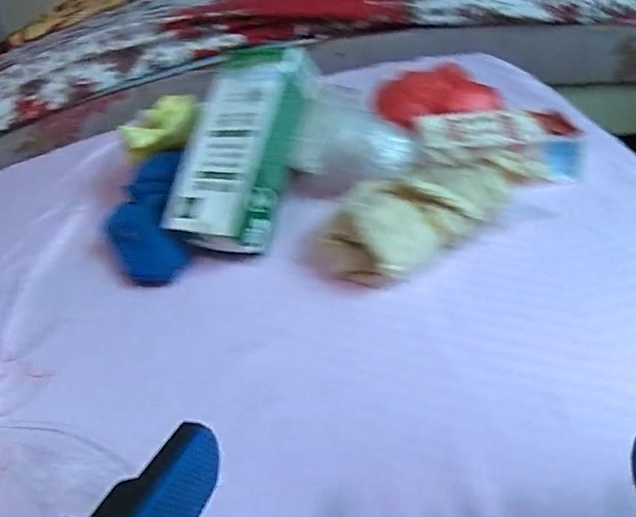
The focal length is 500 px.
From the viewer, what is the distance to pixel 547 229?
0.890 feet

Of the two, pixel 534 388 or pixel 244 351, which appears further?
pixel 244 351

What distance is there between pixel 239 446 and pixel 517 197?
0.23 metres

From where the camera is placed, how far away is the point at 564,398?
18.4 cm

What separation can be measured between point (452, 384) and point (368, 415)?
0.04m

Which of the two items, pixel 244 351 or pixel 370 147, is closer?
pixel 244 351

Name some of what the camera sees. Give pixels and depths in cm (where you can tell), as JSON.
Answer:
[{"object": "pale pink cloth", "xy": [354, 365], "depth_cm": 22.3}, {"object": "crumpled blue wrapper", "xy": [143, 235], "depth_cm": 29.9}, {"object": "red crumpled wrapper", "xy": [431, 97], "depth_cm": 34.2}, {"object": "clear crumpled plastic cup", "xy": [354, 142]}, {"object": "pale yellow crinkled wrapper", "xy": [402, 223], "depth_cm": 25.0}, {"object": "yellow-green scrap", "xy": [161, 122], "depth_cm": 34.9}]

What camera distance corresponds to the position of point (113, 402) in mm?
232

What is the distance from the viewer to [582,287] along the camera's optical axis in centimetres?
23.0

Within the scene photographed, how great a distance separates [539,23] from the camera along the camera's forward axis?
1.916 ft

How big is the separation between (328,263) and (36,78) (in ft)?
1.84

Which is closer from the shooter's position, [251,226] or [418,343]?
[418,343]

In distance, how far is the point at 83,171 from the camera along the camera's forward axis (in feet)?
1.55

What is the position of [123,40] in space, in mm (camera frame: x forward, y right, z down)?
(575, -267, -282)

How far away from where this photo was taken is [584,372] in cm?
19.1

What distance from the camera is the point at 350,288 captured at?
264 millimetres

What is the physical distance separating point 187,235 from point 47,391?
0.12 m

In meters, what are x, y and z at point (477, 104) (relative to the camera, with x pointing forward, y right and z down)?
(0.339, 0.113, -0.115)
